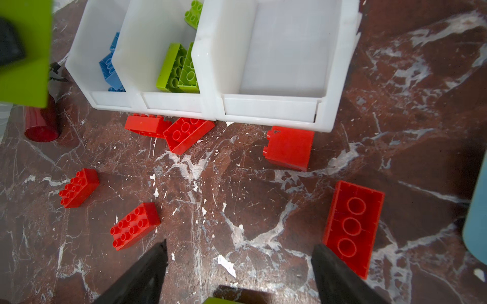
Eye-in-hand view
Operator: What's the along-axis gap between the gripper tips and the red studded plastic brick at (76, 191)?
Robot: 16.5 centimetres.
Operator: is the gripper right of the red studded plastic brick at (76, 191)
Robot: Yes.
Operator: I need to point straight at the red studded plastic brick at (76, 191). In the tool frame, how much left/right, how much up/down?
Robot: Left 25.9 centimetres; down 9.2 centimetres.
